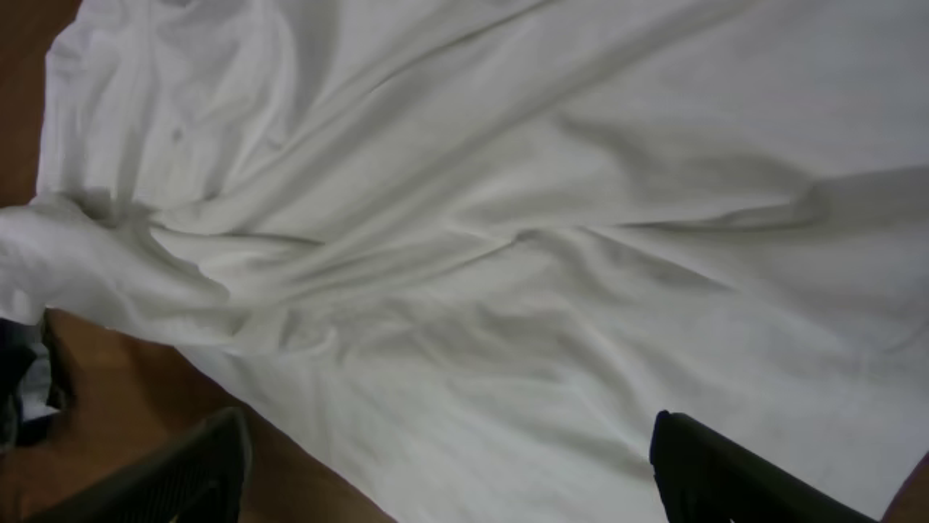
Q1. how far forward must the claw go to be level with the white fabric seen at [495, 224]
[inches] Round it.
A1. Something like 5 in.

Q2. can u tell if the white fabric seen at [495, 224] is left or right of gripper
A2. right

